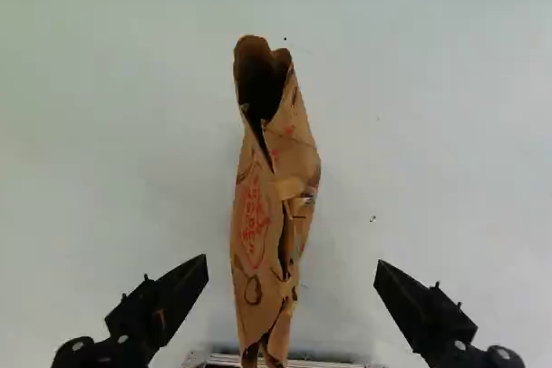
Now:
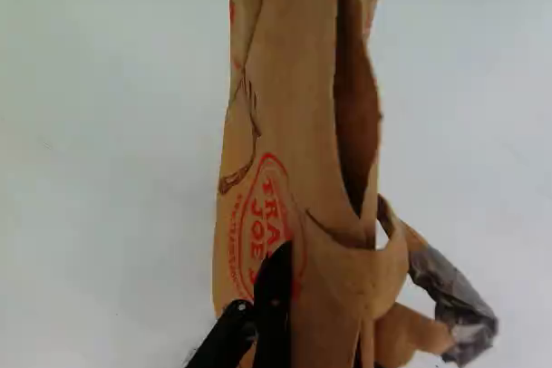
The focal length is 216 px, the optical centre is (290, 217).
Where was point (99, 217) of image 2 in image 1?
[93, 217]
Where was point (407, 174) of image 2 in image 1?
[413, 172]
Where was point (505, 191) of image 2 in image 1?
[514, 190]
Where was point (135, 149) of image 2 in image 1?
[130, 145]
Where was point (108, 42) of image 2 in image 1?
[100, 33]
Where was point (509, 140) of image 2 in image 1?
[520, 137]
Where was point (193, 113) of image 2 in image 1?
[190, 108]
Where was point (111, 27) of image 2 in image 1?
[104, 18]
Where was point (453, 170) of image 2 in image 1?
[461, 168]
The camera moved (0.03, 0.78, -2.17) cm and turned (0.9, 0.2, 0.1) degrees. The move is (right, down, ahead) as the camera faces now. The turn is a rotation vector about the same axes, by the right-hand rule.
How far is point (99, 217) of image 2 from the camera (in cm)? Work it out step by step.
In image 1: (93, 217)
Lens distortion: small
Corrected for the turn = (93, 217) rotated by (-0.9, -0.2, -0.1) degrees = (92, 221)
Disparity in x = 92 - 99 = -7 px, too small to triangulate
Depth by eye ≈ 59.6 cm
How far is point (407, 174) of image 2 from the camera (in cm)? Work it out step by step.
In image 1: (413, 172)
Lens distortion: small
Corrected for the turn = (413, 172) rotated by (-0.9, -0.2, -0.1) degrees = (412, 175)
Disparity in x = 412 - 407 = 5 px, too small to triangulate
Depth by eye ≈ 57.0 cm
